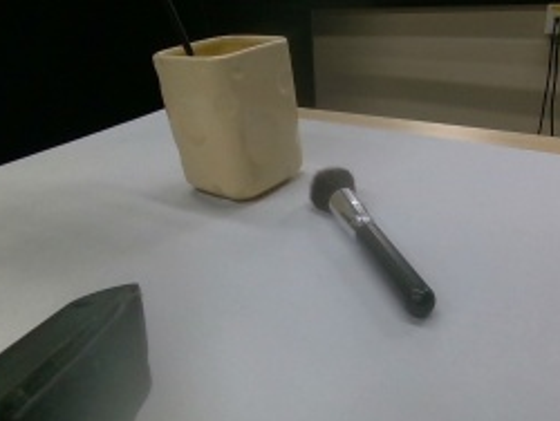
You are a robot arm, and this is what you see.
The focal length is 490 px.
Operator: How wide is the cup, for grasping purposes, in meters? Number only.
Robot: 0.099
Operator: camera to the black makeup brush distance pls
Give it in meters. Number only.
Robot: 0.288
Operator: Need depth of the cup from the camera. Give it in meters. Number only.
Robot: 0.342
